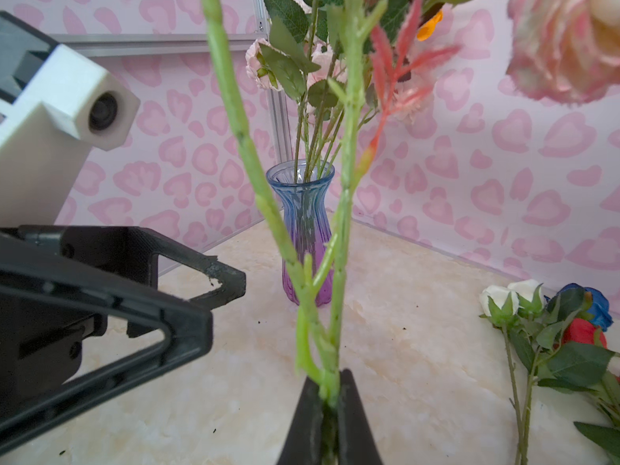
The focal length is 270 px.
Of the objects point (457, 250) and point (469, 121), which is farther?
point (457, 250)

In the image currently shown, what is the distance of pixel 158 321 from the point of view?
0.092m

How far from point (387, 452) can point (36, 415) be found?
316 millimetres

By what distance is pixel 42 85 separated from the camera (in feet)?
0.379

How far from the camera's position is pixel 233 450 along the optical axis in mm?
308

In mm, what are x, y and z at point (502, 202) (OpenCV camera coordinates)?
(355, -52, 465)

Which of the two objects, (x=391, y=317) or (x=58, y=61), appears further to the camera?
(x=391, y=317)

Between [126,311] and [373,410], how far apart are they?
32.5 cm

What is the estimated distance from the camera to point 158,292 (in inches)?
3.77

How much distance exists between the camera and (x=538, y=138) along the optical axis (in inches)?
15.68

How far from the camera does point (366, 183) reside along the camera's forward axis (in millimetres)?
665

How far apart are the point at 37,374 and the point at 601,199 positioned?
61.4cm

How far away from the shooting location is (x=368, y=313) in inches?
17.50

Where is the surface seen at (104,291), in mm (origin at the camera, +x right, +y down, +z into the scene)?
(-65, 18, 88)

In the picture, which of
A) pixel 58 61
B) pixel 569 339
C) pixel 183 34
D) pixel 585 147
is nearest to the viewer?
pixel 58 61

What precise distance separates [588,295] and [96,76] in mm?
548

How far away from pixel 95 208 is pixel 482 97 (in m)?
0.741

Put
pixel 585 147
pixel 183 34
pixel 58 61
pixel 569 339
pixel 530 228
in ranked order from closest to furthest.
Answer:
1. pixel 58 61
2. pixel 569 339
3. pixel 585 147
4. pixel 530 228
5. pixel 183 34

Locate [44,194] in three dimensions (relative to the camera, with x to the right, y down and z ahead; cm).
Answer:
(-12.9, -1.7, 13.9)

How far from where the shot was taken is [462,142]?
47.7 centimetres

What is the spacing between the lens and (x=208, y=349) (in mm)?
96

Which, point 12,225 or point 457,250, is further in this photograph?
point 457,250

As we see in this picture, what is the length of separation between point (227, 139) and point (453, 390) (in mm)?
679
